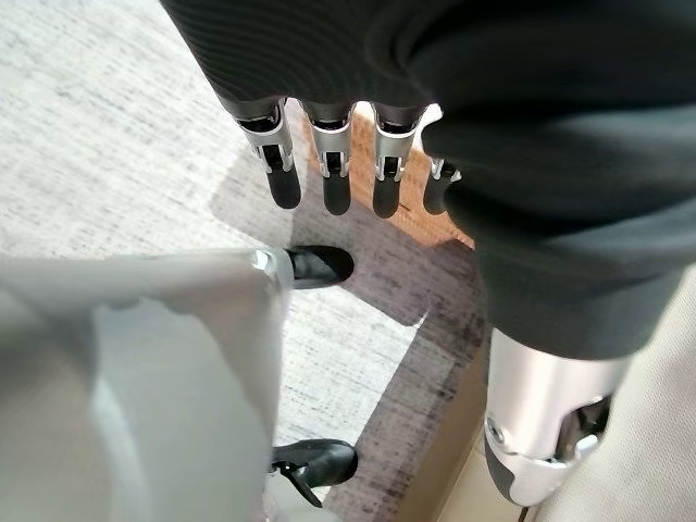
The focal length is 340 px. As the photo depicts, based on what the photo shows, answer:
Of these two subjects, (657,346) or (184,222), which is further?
(184,222)

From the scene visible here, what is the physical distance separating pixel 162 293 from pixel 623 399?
0.430 m

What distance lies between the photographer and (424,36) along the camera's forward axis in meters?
0.047

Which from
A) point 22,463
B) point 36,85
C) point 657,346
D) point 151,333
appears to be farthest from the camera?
point 36,85

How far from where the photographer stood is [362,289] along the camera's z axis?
1.888ft

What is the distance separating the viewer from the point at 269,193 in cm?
54.9

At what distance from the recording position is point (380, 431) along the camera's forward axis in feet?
1.879

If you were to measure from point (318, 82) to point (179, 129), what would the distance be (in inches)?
21.90

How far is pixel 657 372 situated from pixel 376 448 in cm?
40.0

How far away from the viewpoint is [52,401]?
10.8 centimetres

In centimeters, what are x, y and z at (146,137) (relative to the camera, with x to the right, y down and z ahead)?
(-31.5, -21.7, 51.3)

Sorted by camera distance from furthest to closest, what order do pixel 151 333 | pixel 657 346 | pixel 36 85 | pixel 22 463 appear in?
pixel 36 85
pixel 657 346
pixel 151 333
pixel 22 463

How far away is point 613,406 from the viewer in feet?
1.158

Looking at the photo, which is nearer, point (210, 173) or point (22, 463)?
point (22, 463)

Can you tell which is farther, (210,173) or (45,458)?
(210,173)

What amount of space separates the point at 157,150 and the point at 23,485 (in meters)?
0.533

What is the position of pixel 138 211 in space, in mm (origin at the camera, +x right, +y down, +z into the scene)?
(-322, -104, 506)

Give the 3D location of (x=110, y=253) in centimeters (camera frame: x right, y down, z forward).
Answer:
(-35.7, -4.0, 49.6)

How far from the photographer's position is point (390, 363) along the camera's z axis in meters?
0.581

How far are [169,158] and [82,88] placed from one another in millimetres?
156

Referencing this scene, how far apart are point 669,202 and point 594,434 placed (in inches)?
2.05

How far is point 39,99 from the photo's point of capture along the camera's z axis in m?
0.487

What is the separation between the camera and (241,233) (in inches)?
21.12
